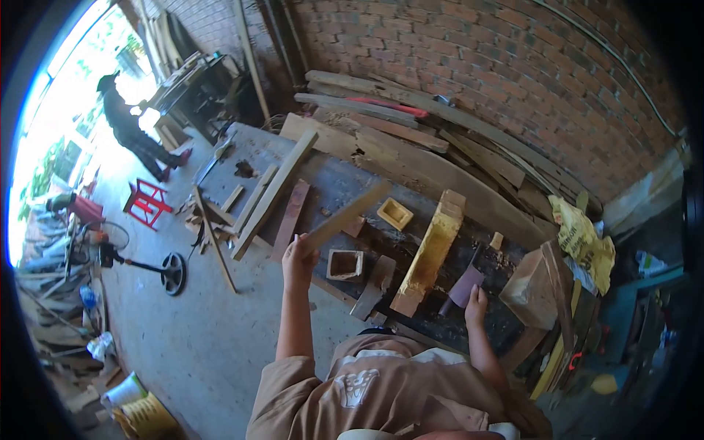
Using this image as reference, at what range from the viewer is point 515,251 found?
611 millimetres

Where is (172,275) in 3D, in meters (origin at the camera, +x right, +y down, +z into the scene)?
(-1.579, 0.477, 1.434)

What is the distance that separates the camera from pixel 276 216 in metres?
0.755

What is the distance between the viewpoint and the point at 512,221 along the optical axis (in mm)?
951

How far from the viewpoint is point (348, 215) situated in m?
0.529

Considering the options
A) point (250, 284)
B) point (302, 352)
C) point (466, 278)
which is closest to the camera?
point (302, 352)

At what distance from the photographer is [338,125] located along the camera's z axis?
47.60 inches

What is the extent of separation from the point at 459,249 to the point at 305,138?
67.1cm

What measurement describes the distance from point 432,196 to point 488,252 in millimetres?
505

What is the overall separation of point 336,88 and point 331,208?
1020 millimetres

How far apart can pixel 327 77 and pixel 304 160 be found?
0.848m

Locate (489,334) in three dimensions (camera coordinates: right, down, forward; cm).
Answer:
(42.0, 35.6, 54.4)

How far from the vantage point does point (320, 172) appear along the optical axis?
0.799m

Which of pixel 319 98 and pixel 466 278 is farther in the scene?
pixel 319 98

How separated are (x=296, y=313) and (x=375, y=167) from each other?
2.839 ft

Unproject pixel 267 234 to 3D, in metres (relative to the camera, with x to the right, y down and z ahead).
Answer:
(-0.304, 0.049, 0.752)

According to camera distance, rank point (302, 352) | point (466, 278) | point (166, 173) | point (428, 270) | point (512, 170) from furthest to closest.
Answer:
1. point (166, 173)
2. point (512, 170)
3. point (428, 270)
4. point (466, 278)
5. point (302, 352)

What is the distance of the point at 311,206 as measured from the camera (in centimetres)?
76.7

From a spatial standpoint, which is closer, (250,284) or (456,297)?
(456,297)

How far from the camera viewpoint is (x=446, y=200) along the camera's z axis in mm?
656

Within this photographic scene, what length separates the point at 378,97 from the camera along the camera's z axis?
123.0cm

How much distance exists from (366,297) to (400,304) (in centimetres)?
9.8

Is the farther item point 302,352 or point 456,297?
point 456,297
